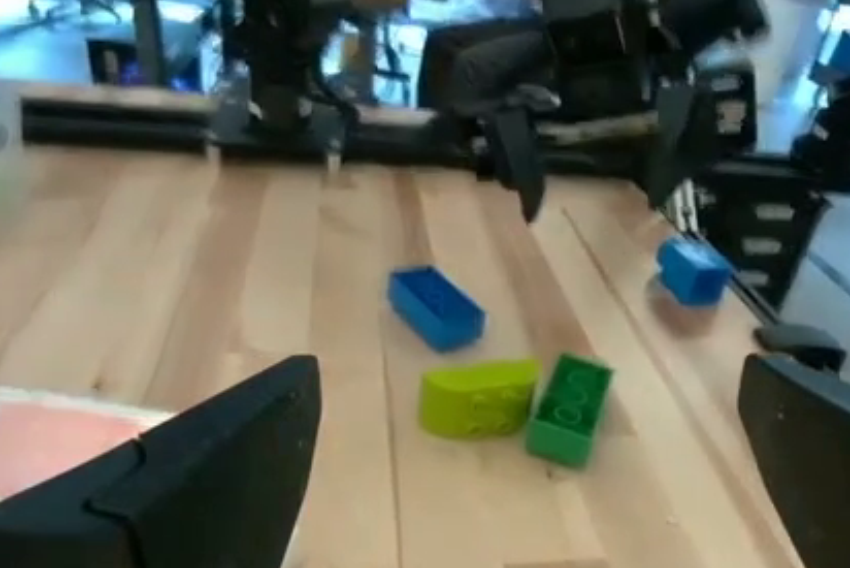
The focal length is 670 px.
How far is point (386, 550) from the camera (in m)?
0.280
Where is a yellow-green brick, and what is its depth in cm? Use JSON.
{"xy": [473, 401], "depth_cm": 33.3}
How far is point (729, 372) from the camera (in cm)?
42.7
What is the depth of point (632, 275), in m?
0.522
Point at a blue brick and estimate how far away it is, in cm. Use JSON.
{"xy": [438, 308], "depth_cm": 40.6}
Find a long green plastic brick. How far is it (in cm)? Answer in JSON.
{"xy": [566, 420], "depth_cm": 33.4}
